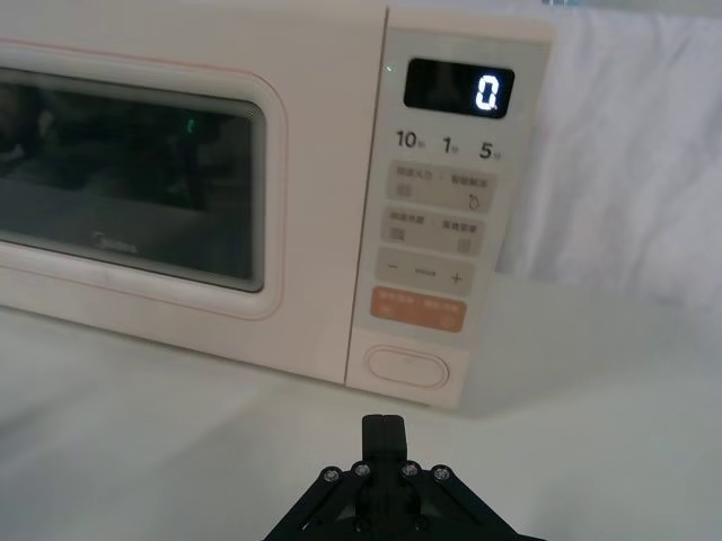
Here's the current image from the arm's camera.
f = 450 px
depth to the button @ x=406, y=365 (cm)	29.9
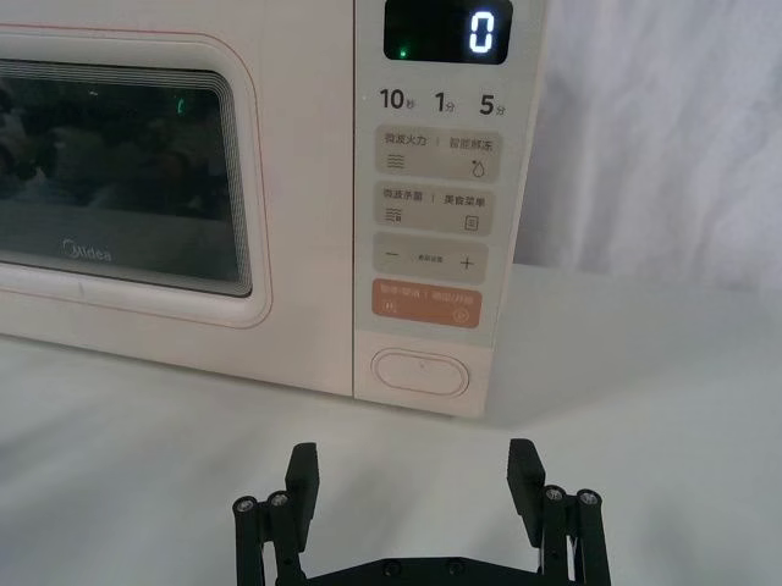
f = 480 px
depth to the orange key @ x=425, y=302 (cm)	25.8
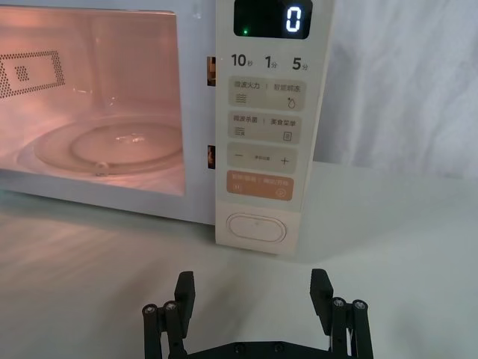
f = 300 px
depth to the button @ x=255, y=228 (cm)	28.1
